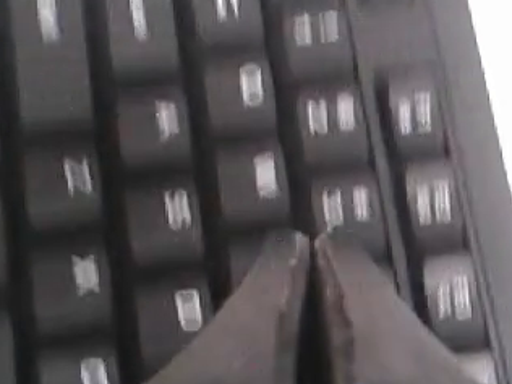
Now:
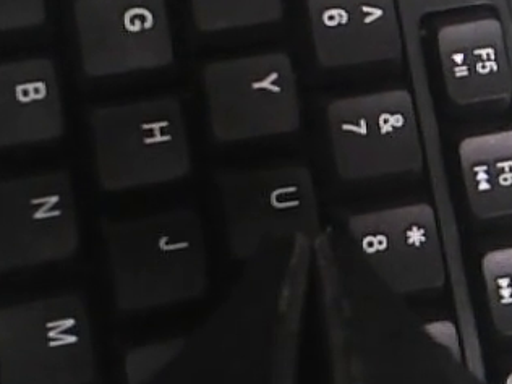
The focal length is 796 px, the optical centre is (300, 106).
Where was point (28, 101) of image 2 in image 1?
out of view
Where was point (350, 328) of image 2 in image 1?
on the gripper
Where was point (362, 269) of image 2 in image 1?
on the gripper
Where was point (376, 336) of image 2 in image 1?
on the gripper
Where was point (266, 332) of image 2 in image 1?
on the gripper
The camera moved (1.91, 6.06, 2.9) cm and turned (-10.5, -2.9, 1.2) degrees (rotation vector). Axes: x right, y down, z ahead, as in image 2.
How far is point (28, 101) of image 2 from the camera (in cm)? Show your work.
In image 1: out of view, so can't triangulate
Depth ≈ 12.8 cm
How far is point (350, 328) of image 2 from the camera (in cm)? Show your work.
In image 1: it moves with the camera, so can't triangulate
Depth ≈ 8.6 cm
